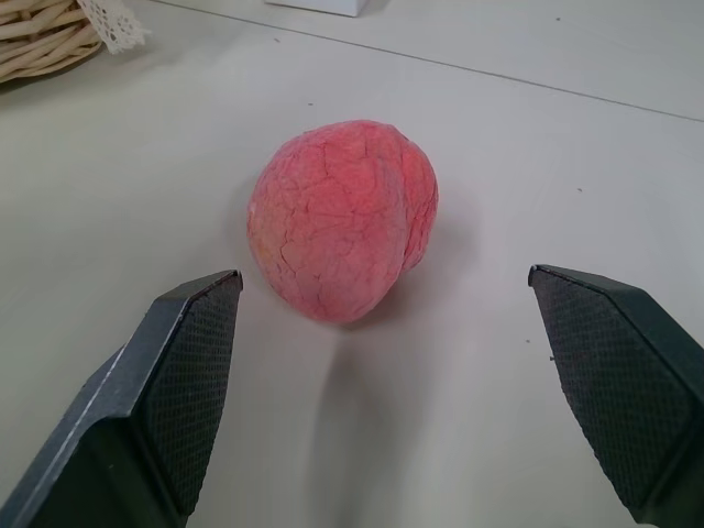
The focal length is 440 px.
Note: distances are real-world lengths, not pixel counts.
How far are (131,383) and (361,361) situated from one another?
0.296 ft

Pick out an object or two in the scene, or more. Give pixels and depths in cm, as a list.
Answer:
- peach (342, 219): 12.2 cm

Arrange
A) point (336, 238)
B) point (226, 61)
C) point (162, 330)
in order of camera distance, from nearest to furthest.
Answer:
point (162, 330) < point (336, 238) < point (226, 61)

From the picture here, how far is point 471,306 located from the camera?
154mm

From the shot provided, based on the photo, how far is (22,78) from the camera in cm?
24.4

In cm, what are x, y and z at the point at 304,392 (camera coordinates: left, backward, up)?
(1.3, -13.4, -4.0)

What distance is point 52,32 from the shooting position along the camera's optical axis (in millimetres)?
233

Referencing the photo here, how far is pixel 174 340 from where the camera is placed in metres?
0.07

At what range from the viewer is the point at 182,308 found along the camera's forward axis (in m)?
0.07

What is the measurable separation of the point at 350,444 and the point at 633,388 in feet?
0.26

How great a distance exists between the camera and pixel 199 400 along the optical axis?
74mm

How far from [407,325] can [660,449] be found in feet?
0.30

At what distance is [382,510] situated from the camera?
11.3 cm

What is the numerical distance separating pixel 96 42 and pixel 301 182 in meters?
0.21

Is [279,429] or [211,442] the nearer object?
[211,442]

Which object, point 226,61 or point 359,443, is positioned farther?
point 226,61

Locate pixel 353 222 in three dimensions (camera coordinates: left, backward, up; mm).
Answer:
(-2, -122, 11)

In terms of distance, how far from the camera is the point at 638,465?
0.218ft
